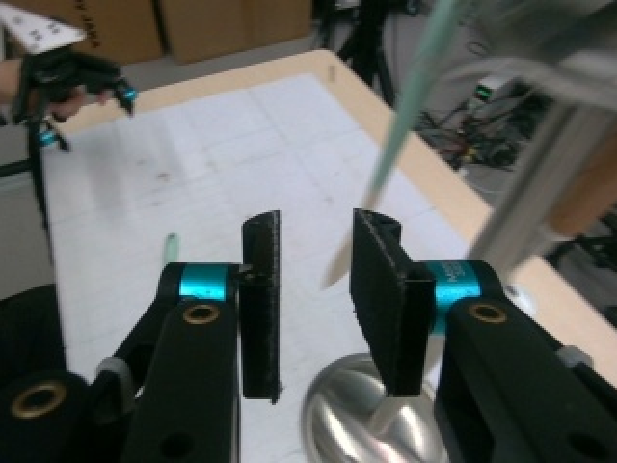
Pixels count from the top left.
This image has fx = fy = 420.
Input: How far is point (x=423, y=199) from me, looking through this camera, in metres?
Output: 0.615 m
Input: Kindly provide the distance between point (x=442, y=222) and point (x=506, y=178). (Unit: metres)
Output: 1.158 m
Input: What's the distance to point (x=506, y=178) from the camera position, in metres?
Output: 1.598 m
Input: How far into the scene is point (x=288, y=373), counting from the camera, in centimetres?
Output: 44.6 cm
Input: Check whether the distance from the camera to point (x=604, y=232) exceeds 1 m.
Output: yes
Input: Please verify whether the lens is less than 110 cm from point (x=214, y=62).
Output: no
